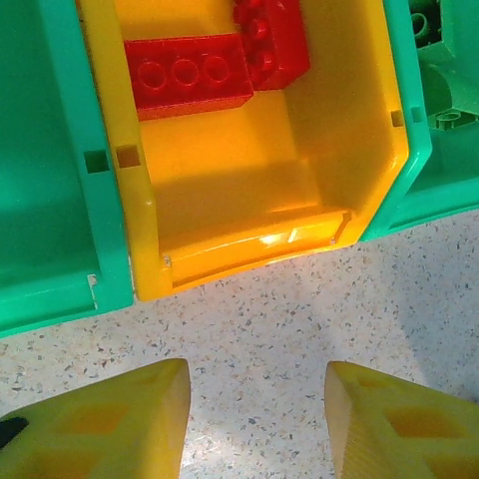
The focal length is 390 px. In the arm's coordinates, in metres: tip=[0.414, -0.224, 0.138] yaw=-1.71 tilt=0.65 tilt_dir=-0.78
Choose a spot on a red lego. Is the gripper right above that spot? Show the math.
Red lego: at (188, 75)
Where the gripper would land: (161, 309)
Offset right in the image ≈ 0.006 m
Offset up in the image ≈ 0.116 m
Image right, in the arm's axes = (cos(yaw), sin(yaw)) = (cos(-1.71), sin(-1.71)) = (-0.139, -0.990)
Image up, in the arm's axes = (-sin(yaw), cos(yaw)) = (0.990, -0.139)
Move = offset right × image right + offset up × image up = 0.006 × (-0.139, -0.990) + 0.116 × (0.990, -0.139) = (0.114, -0.022) m
Target = tip + move = (0.414, -0.224) + (0.114, -0.022) = (0.528, -0.246) m
Distance to move = √(0.114² + (-0.022)²) = 0.116 m
Lined up (within 0.02 m)? 0.116 ≥ 0.02, so no
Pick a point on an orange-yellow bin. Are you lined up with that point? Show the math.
Orange-yellow bin: at (281, 177)
Where the gripper would land: (161, 309)
Offset right in the image ≈ 0.067 m
Offset up in the image ≈ 0.075 m
Image right, in the arm's axes = (cos(yaw), sin(yaw)) = (cos(-1.71), sin(-1.71)) = (-0.139, -0.990)
Image up, in the arm's axes = (-sin(yaw), cos(yaw)) = (0.990, -0.139)
Move = offset right × image right + offset up × image up = 0.067 × (-0.139, -0.990) + 0.075 × (0.990, -0.139) = (0.065, -0.077) m
Target = tip + move = (0.414, -0.224) + (0.065, -0.077) = (0.479, -0.301) m
Distance to move = √(0.065² + (-0.077)²) = 0.101 m
Lined up (within 0.02 m)? 0.101 ≥ 0.02, so no
